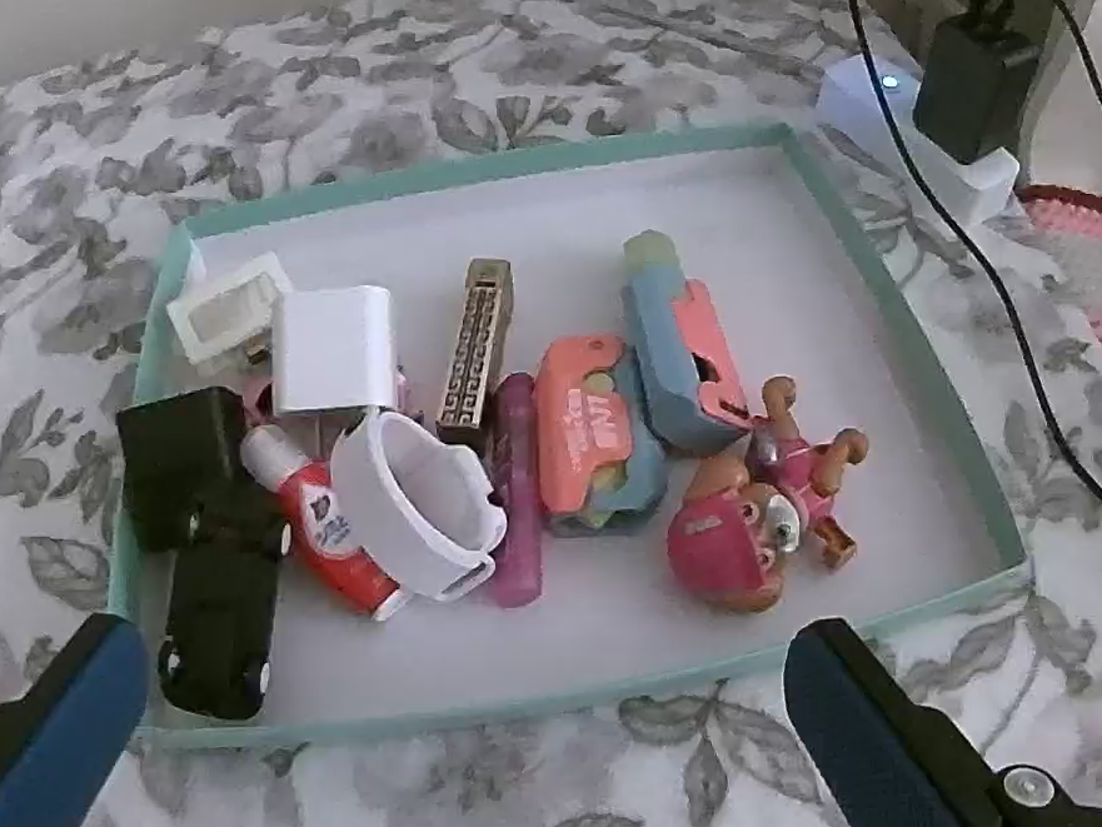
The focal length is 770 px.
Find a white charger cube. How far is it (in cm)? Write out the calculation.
Position in the image: (330, 335)
Edge pixels: (273, 352), (394, 346)
Span in pixels = sqrt((394 - 273)^2 + (352 - 346)^2) = 121 px
True span ≈ 4.2 cm
Distance = focal length * true span / span in pixels = 770 * 4.2 / 121 = 26.7 cm
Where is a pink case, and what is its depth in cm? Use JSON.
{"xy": [518, 562], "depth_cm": 23.5}
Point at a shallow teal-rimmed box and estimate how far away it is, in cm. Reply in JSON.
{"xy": [928, 387], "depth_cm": 25.1}
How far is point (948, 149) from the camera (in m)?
0.310
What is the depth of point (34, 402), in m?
0.327
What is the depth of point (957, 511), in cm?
23.2
